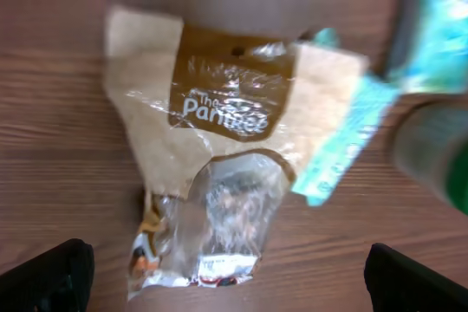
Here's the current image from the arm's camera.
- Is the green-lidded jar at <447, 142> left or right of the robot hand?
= right
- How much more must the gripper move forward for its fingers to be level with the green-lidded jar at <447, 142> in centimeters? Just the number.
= 9.8
